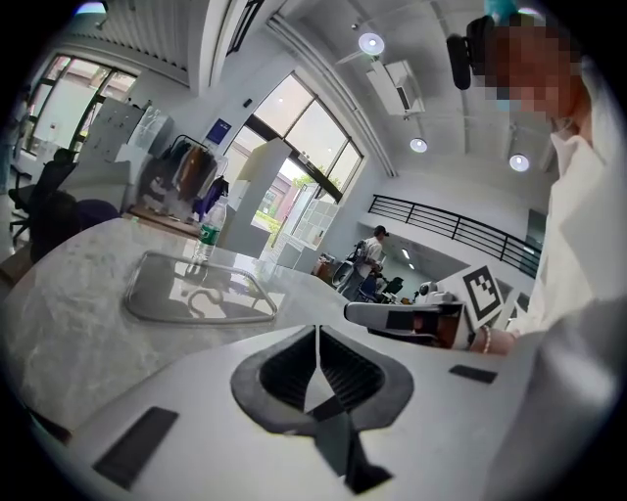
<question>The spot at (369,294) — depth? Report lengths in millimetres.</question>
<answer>I'd estimate 3308 millimetres.</answer>
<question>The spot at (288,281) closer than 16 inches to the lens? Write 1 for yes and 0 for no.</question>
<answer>0</answer>
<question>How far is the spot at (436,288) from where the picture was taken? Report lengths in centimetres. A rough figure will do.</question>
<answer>About 17 centimetres.</answer>
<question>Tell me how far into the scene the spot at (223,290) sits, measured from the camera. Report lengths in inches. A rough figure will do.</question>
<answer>Its depth is about 15 inches.</answer>
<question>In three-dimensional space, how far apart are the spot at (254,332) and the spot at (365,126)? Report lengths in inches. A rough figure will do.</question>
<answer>I'd say 214 inches.</answer>
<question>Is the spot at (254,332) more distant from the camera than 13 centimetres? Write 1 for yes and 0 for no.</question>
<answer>1</answer>
